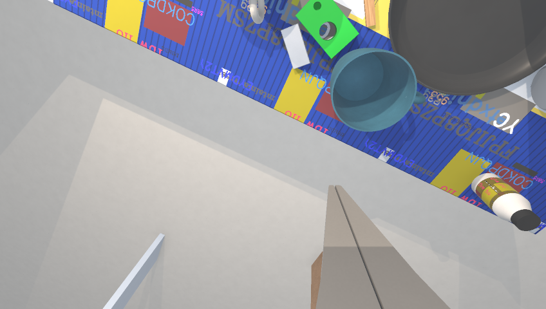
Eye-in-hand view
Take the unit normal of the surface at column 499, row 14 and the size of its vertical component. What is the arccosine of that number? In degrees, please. Roughly 0°
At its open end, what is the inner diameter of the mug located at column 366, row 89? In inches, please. Roughly 3.7 inches
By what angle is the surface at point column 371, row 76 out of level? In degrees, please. Roughly 0°
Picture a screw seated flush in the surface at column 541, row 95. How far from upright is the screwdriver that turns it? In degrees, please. Roughly 90°
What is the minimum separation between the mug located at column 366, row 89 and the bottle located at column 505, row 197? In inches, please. Roughly 8.7 inches
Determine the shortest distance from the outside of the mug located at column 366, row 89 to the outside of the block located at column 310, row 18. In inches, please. Roughly 0.3 inches
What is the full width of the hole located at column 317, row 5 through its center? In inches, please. Roughly 0.4 inches
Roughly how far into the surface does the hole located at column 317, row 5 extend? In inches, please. Roughly 0.5 inches
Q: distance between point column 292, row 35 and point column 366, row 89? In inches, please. Roughly 5.9 inches
